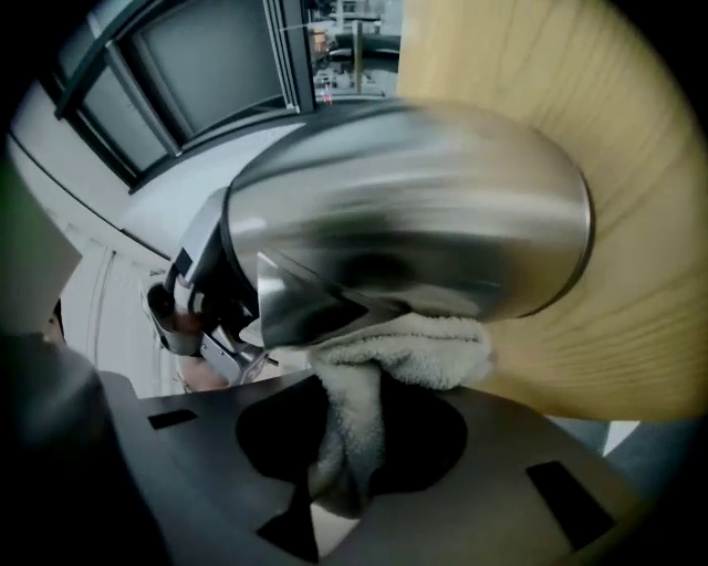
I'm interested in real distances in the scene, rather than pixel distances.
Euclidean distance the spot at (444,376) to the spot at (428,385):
0.9 cm
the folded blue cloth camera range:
No folded blue cloth in view
